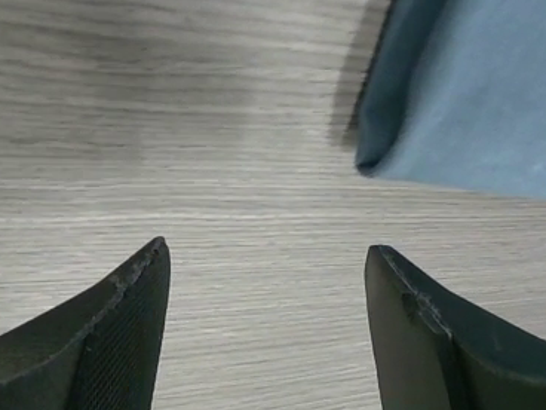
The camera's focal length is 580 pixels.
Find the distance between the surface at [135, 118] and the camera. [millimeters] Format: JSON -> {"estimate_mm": 162}
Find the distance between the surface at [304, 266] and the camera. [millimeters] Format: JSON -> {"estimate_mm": 215}
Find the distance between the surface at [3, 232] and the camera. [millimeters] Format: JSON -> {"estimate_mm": 165}
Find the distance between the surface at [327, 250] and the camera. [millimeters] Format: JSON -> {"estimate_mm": 215}
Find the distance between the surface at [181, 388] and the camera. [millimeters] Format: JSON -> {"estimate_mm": 225}
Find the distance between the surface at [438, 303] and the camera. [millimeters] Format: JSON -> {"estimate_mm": 99}
